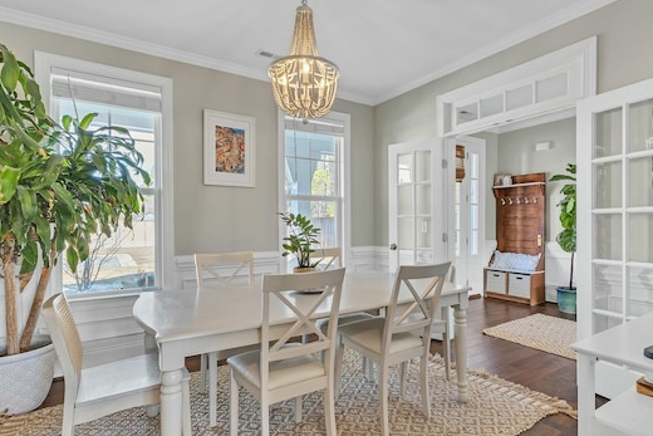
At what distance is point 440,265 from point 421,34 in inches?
83.0

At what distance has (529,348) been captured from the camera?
11.1 feet

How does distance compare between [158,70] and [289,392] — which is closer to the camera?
[289,392]

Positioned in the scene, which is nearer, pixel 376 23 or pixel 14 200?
pixel 14 200

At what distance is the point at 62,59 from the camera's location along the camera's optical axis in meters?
3.04

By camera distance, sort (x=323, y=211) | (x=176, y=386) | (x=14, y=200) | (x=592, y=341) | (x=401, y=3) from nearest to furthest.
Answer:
1. (x=592, y=341)
2. (x=176, y=386)
3. (x=14, y=200)
4. (x=401, y=3)
5. (x=323, y=211)

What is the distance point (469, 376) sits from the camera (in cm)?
280

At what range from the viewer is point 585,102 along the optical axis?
258cm

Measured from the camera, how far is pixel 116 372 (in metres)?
1.86

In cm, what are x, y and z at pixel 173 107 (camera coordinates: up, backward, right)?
(100, -349, -138)

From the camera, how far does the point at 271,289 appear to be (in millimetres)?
1656

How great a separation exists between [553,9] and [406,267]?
232 cm

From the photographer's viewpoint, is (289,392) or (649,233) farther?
(649,233)

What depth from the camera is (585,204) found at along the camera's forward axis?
2.57m

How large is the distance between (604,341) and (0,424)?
10.3ft

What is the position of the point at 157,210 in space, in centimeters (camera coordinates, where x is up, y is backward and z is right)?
(7, -346, -152)

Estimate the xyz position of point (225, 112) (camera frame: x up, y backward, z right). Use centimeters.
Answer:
(103, -374, -99)

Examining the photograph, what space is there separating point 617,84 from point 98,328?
4.31 metres

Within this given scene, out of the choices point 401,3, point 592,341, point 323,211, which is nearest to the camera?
point 592,341

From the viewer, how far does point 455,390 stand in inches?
102

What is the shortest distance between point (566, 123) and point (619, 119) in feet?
10.4

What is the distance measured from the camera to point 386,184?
15.3 feet

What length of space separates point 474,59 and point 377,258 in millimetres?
2468
